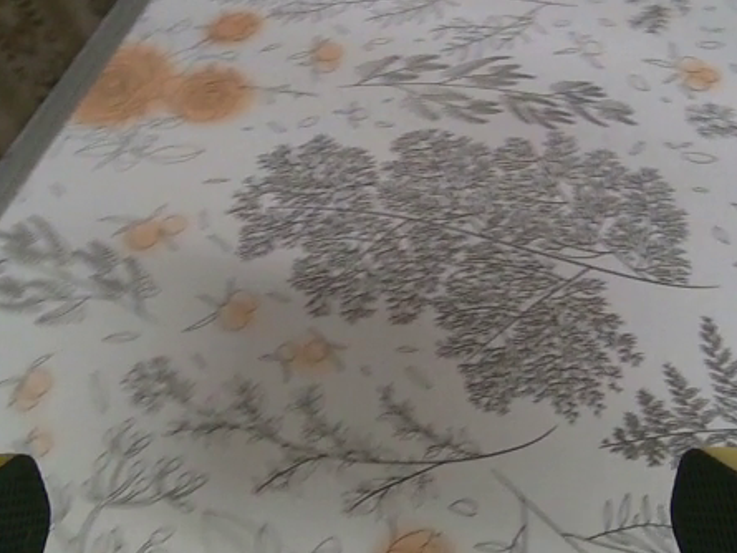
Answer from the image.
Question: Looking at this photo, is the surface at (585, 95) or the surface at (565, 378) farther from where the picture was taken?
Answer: The surface at (585, 95).

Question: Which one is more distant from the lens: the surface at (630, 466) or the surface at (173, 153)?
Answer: The surface at (173, 153).

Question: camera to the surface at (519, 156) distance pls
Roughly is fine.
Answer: 24 centimeters.

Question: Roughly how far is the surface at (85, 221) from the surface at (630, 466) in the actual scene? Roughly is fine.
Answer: 20 centimeters.

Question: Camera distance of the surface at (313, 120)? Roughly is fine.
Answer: 25 centimeters.

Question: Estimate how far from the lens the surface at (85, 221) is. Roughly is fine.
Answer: 23 centimeters.

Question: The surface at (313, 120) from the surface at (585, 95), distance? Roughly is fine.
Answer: 11 centimeters.

